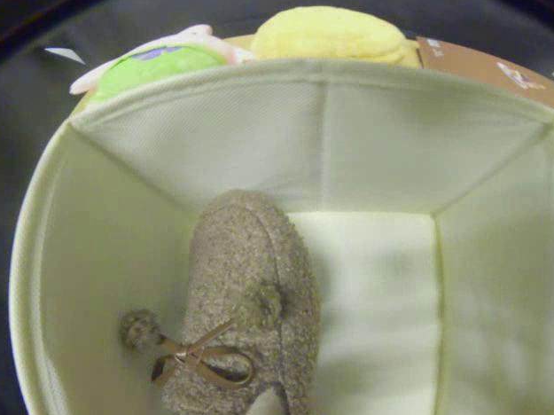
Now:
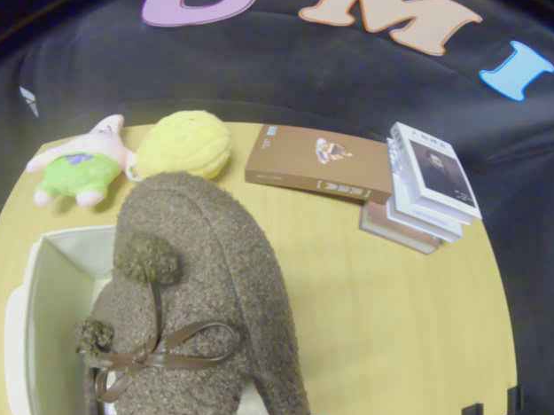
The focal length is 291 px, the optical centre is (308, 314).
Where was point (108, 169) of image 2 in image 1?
[208, 60]
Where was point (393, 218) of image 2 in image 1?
out of view
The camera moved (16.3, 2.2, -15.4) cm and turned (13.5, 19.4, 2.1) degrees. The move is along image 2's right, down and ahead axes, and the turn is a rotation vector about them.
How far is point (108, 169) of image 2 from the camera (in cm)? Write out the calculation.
Same point in image 1: (208, 60)
Lens distortion: too large to triangulate
Estimated depth ≈ 33.9 cm
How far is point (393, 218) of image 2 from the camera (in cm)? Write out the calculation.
Same point in image 1: out of view, so can't triangulate
Estimated depth ≈ 50.0 cm
